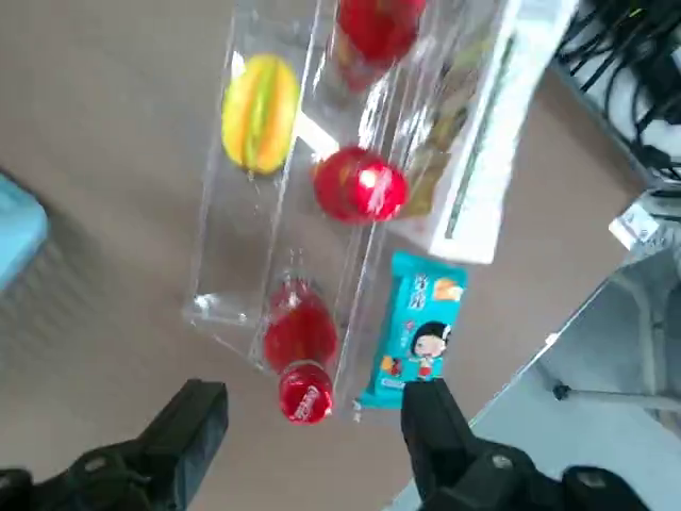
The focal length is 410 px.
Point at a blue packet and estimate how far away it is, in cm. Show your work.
Position in the image: (429, 287)
Endpoints: (395, 408), (432, 261)
Size in pixels = √((432 - 395)² + (408 - 261)²) = 152 px
Physical size ≈ 11.2 cm
Distance = focal length × physical size / size in pixels = 410 × 11.2 / 152 = 30.2 cm
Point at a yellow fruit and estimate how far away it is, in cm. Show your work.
Position in the image: (261, 98)
Endpoints: (248, 170), (269, 54)
Size in pixels = √((269 - 248)² + (170 - 54)²) = 118 px
Physical size ≈ 10.4 cm
Distance = focal length × physical size / size in pixels = 410 × 10.4 / 118 = 36.1 cm
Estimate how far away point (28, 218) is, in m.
0.404
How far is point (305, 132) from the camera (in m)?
0.430
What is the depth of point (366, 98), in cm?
43.1
